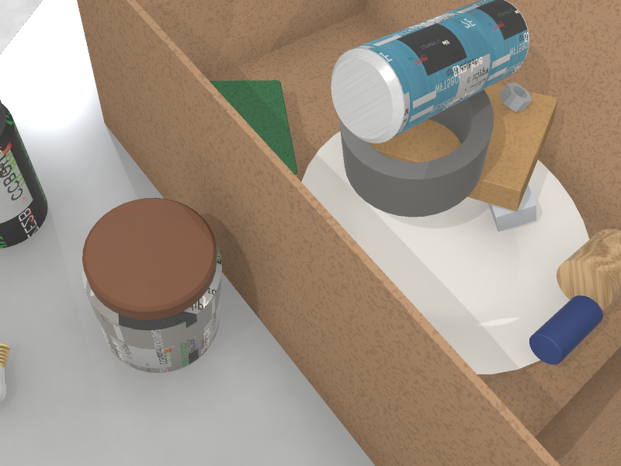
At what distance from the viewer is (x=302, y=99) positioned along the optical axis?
1.723 ft

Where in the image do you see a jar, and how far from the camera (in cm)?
(154, 283), 30.7 cm

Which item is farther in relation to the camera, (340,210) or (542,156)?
(542,156)

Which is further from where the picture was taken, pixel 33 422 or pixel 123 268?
pixel 33 422

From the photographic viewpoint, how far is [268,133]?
0.449 meters

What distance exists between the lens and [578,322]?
1.276ft

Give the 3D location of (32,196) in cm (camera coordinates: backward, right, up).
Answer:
(-39.2, -18.9, 2.5)

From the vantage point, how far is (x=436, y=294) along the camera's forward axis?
0.436 m

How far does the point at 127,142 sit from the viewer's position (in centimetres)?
45.5

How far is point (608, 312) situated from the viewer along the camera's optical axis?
456 millimetres

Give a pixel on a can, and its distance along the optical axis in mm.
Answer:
(427, 68), 308 mm

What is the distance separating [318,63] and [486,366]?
1.052 ft

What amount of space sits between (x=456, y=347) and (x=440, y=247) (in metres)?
0.088

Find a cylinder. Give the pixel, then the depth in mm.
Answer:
(566, 329), 384 mm

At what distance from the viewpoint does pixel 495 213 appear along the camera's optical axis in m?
0.450

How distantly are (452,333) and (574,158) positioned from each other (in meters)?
0.200

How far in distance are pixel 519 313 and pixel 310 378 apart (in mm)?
167

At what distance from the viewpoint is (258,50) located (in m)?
0.537

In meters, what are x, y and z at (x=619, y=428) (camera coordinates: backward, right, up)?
(-0.270, 0.144, -0.091)

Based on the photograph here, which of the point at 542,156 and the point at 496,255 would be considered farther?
the point at 542,156
